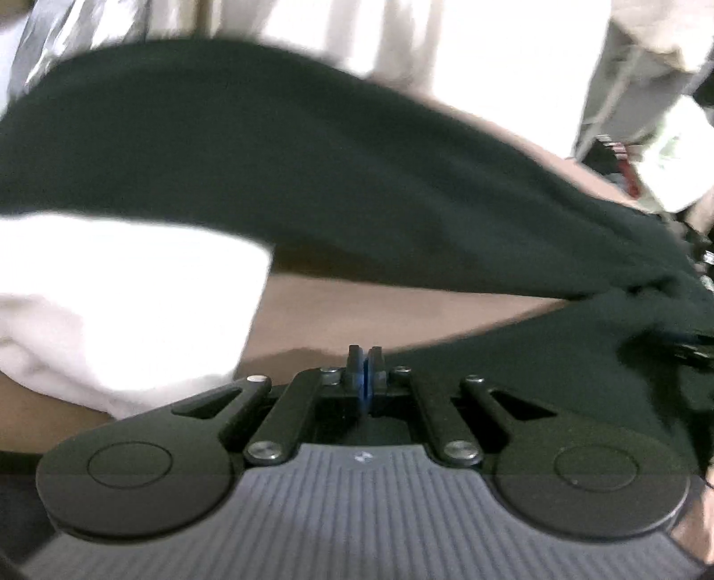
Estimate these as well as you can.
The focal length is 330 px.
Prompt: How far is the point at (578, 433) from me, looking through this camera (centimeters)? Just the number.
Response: 6.2

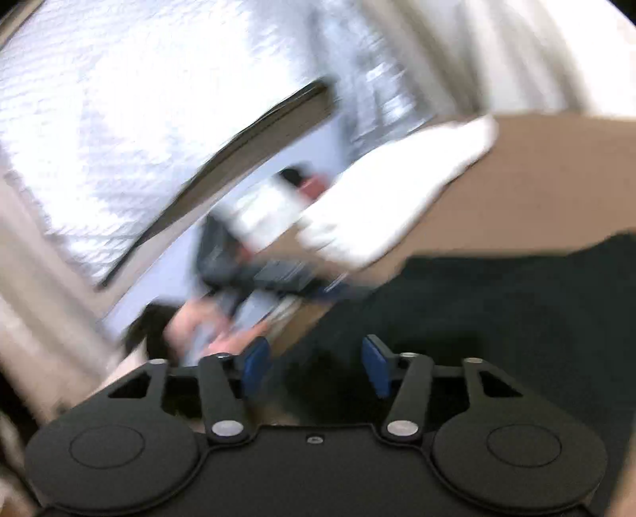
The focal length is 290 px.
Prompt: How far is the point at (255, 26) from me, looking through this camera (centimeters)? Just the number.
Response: 73.6

